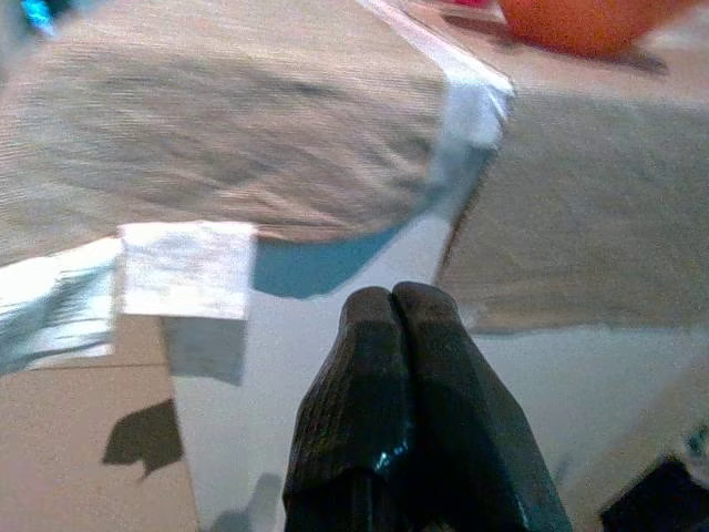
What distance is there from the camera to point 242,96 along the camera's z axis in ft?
0.699

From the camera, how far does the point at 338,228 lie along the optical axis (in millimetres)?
261

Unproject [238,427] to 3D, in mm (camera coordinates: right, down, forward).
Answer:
(-122, 161, 443)

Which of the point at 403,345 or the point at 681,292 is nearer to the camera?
the point at 403,345

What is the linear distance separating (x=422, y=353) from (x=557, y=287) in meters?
0.342

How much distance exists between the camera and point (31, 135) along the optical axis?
7.64 inches

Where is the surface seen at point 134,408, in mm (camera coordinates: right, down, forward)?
(-455, 287, 893)

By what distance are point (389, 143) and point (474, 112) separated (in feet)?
0.173

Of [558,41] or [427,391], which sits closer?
[427,391]

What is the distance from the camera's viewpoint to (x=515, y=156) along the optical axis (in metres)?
0.274

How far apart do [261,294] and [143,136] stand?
0.483 ft

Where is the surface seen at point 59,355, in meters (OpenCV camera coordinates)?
(-0.157, 0.047, 0.230)

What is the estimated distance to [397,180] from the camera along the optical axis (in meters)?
0.257

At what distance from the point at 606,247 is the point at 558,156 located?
0.366ft

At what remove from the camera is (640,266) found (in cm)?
37.2

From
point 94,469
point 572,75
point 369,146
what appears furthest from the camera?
point 94,469

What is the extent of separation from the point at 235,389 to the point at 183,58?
0.289 m

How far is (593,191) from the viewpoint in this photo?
0.998ft

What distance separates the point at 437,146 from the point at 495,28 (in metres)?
0.220

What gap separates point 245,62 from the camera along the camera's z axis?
209 mm

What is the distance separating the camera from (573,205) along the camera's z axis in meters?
0.311

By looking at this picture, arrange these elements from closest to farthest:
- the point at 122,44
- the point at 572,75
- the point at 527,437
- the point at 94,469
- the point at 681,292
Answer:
the point at 527,437 < the point at 122,44 < the point at 572,75 < the point at 681,292 < the point at 94,469

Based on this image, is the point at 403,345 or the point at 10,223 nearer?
the point at 403,345
